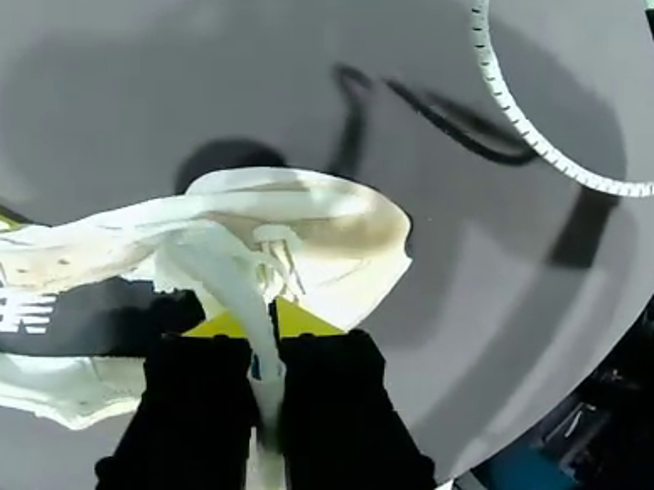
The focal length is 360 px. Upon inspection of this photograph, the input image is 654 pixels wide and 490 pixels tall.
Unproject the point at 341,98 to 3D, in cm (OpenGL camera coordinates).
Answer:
(1.1, 9.1, -21.1)

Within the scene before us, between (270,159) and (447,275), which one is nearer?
(270,159)

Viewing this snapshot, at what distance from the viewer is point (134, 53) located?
0.165 m

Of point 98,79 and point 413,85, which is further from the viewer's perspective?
point 413,85

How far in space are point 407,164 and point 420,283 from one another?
0.289 feet

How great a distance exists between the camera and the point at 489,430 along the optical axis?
34.6 centimetres

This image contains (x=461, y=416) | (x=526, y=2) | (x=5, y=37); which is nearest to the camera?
(x=5, y=37)

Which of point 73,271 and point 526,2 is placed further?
point 526,2

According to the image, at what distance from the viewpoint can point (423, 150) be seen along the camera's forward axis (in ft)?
0.778

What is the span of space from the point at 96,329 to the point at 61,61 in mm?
164

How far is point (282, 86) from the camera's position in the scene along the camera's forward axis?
0.650 feet

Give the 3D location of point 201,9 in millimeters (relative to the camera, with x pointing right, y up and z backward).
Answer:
(-73, 141, -171)

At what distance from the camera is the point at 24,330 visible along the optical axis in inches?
5.72

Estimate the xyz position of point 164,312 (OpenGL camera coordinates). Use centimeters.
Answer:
(-8.0, -3.7, -16.6)

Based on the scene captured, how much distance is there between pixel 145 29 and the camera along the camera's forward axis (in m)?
0.164

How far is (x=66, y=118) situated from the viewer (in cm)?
16.1

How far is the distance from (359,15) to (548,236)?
0.868 ft

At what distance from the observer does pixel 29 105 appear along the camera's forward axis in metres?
0.150

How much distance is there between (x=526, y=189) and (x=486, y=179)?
55 mm

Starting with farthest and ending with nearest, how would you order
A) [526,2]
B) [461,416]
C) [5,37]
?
[461,416] > [526,2] > [5,37]

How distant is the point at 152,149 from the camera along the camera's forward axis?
183 mm

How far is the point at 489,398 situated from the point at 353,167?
28.8 centimetres

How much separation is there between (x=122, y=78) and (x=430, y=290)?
0.843ft
